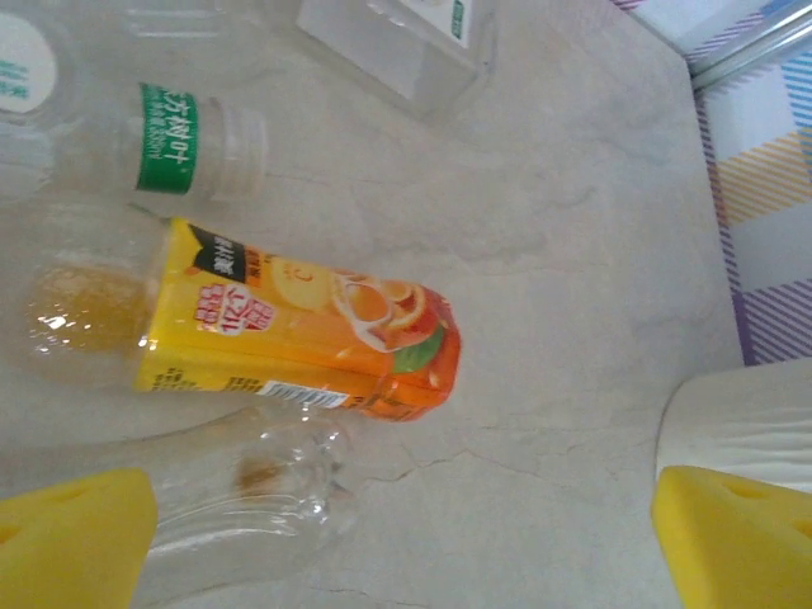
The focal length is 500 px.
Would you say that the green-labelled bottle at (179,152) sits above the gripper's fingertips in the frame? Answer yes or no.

Yes.

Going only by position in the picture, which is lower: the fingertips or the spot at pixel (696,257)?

In the picture, the fingertips appear lower than the spot at pixel (696,257).

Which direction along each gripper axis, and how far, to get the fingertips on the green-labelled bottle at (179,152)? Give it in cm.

It's 8.1 cm to the left, 4.3 cm up and 12.0 cm forward.

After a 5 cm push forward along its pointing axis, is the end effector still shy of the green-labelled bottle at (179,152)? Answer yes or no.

Yes

